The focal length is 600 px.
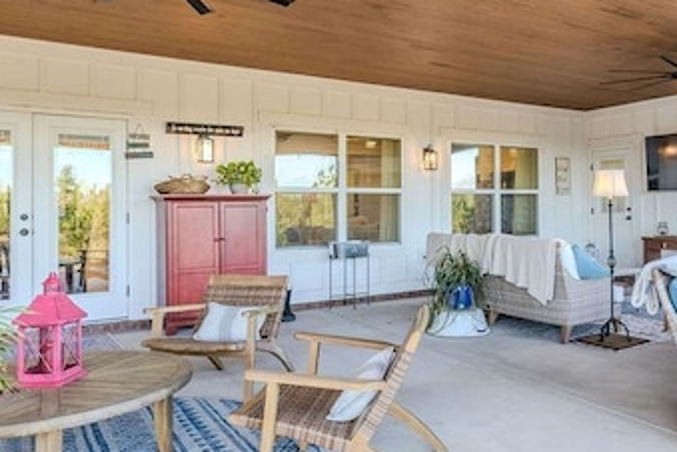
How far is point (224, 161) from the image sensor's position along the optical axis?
23.5ft

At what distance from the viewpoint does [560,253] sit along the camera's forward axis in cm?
496

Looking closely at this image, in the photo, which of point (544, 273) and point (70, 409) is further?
point (544, 273)

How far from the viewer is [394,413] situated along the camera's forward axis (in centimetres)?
306

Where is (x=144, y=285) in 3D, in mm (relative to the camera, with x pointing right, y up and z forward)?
(-1958, -605, 6888)

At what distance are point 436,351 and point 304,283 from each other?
2.90 meters

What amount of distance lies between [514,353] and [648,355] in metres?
1.07

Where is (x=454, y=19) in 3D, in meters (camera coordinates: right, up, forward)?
(1.00, 1.78, 5.01)

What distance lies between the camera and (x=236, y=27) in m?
5.56

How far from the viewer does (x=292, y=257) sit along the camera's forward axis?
24.9 ft

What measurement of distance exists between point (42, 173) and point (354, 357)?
12.0 ft

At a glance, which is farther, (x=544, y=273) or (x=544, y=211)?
(x=544, y=211)

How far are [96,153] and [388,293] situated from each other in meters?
3.75

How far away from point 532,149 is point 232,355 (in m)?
6.58

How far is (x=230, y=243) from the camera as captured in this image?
21.4 ft

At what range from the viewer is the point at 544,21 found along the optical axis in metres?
4.90

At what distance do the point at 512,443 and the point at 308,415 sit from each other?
3.71 ft

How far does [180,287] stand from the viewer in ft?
20.8

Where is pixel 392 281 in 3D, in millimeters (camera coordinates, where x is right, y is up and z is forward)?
(763, -729, 8113)

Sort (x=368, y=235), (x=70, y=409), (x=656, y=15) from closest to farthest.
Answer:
(x=70, y=409)
(x=656, y=15)
(x=368, y=235)

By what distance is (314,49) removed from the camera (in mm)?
6222

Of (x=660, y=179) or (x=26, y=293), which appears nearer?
(x=26, y=293)

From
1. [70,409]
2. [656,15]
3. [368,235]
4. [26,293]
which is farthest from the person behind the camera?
[368,235]
